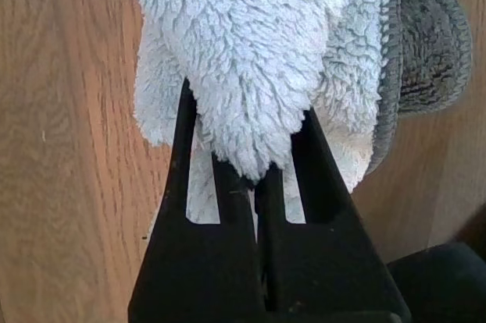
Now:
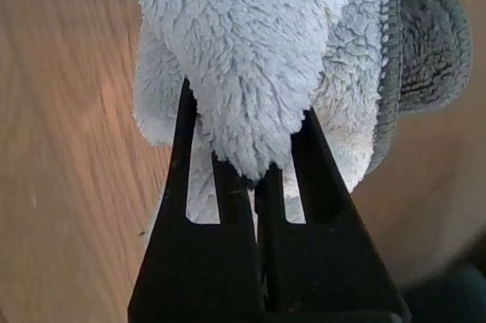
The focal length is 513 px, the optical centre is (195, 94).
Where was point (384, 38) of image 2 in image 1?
moved
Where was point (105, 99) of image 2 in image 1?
[124, 31]
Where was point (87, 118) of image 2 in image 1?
[105, 49]
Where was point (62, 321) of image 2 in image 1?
[49, 284]
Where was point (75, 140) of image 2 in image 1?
[91, 72]
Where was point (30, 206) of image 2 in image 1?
[38, 140]
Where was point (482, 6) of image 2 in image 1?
out of view
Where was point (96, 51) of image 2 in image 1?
out of view
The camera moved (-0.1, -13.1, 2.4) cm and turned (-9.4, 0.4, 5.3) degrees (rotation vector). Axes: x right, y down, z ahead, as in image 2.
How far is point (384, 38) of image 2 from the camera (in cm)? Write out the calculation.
Same point in image 1: it moved, so can't triangulate
Estimated depth: about 12.5 cm
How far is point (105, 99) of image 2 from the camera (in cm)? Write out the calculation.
Same point in image 1: (124, 31)
Lens distortion: small
Corrected for the turn = (124, 31) rotated by (9.4, -0.4, -5.3) degrees = (108, -50)
Disparity in y = -50 - 99 = -149 px
Pixels from centre = -50 - 94 = -144 px
Depth = (focal length * move down - pixels from centre * move ahead) / disparity = (513 * (-13.1) - (-144) * 2.4) / (-149) = (-6720.3 - (-345.6)) / (-149) = -6374.7 / (-149) = 42.8 cm
